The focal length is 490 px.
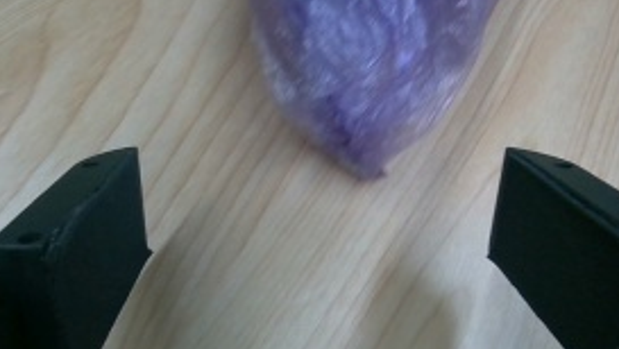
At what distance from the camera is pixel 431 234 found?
0.123 meters

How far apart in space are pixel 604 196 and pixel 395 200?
0.174 ft

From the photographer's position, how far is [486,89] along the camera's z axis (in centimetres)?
14.9

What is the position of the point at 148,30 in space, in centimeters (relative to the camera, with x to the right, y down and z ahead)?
(-4.7, -4.2, 13.9)

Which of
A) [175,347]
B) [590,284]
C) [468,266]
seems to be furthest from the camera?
[468,266]

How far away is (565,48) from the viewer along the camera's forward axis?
165mm

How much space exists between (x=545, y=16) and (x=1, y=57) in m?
0.170

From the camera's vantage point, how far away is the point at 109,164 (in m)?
0.084

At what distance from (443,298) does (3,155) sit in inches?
4.30

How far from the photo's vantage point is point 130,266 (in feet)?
0.319

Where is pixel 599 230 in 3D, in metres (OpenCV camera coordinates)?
(0.042, 0.008, 0.073)

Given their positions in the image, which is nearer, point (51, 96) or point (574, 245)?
point (574, 245)

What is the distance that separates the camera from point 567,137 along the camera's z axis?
0.478 feet

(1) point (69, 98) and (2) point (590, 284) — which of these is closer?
(2) point (590, 284)

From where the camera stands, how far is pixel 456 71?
0.144m

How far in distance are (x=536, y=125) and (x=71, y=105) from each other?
0.129 meters

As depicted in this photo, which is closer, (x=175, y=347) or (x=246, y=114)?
(x=175, y=347)

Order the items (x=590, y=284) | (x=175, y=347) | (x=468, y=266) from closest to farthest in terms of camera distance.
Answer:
(x=590, y=284) → (x=175, y=347) → (x=468, y=266)

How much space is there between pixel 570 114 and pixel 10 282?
150 millimetres

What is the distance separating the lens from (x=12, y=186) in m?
0.110

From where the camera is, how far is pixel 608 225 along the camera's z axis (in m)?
0.072

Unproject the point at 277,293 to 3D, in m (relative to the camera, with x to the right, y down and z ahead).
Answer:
(-0.007, 0.026, 0.109)
